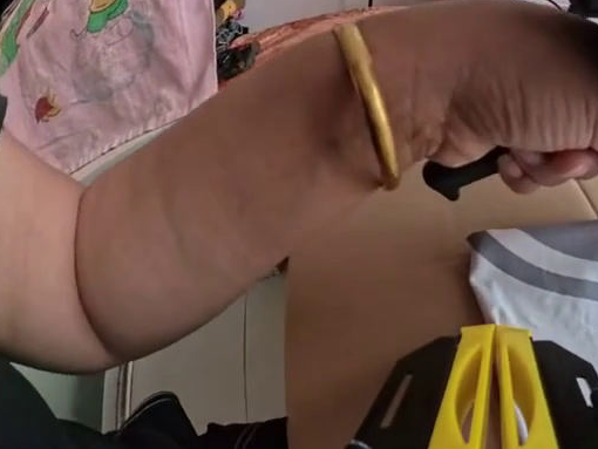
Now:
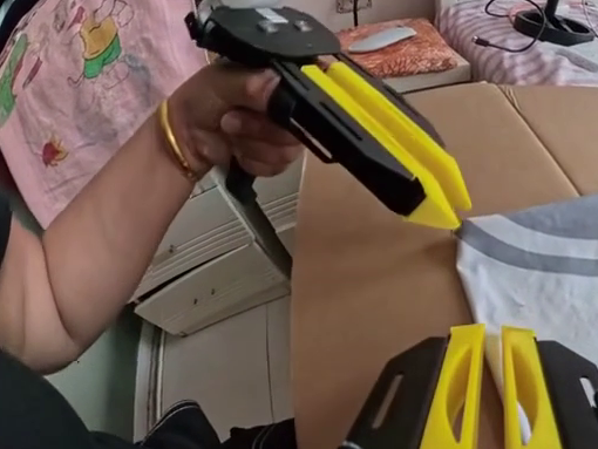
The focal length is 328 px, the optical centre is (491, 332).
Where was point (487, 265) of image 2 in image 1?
[502, 282]
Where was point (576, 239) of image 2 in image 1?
[594, 262]
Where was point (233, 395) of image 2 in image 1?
[207, 377]
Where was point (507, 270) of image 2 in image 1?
[523, 288]
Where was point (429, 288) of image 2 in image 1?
[440, 298]
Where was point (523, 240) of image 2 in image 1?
[541, 258]
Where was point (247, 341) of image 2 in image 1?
[225, 322]
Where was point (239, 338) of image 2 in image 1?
[216, 317]
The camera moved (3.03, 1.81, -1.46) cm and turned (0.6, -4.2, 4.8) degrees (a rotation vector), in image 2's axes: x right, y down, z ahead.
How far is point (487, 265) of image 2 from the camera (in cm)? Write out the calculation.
In image 1: (502, 282)
Lens distortion: small
Corrected for the turn = (502, 282) rotated by (-0.6, 4.2, -4.8) degrees = (522, 284)
Shift in x = 522 - 487 = 35 px
Pixels from centre = 522 - 491 = 31 px
Depth = (focal length * move right - pixels from centre * move ahead) / shift = (328 * 3.03 - 31 * (-1.46)) / 35 = (993.84 - (-45.26)) / 35 = 1039.1 / 35 = 29.7 cm
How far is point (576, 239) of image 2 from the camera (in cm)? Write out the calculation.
In image 1: (594, 262)
Lens distortion: small
Corrected for the turn = (594, 262) rotated by (-0.6, 4.2, -4.8) degrees = (614, 254)
Shift in x = 614 - 576 = 38 px
Pixels from centre = 614 - 491 = 123 px
Depth = (focal length * move right - pixels from centre * move ahead) / shift = (328 * 3.03 - 123 * (-1.46)) / 38 = (993.84 - (-179.58)) / 38 = 1173.42 / 38 = 30.9 cm
